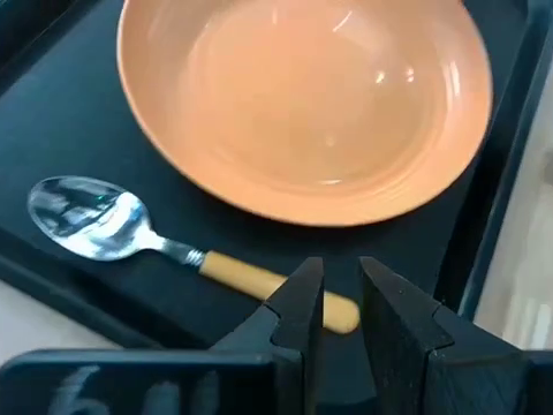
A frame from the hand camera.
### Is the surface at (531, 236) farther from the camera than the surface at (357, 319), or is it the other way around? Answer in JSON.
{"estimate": "surface at (531, 236)"}

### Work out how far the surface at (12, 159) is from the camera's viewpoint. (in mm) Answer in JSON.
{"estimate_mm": 239}

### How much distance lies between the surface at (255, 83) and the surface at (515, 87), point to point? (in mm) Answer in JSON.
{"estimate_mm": 214}

